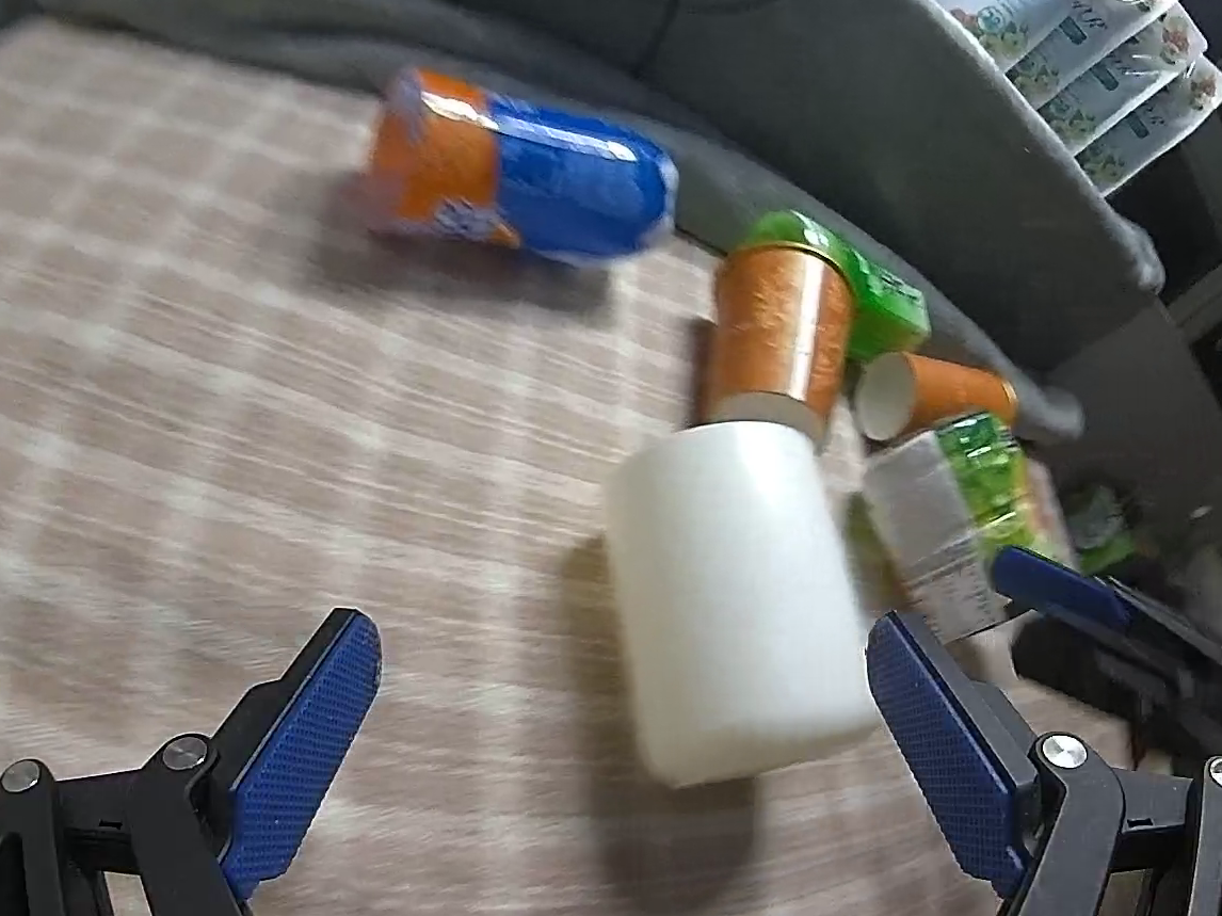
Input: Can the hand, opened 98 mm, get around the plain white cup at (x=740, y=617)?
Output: Yes.
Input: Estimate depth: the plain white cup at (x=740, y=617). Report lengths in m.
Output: 0.160
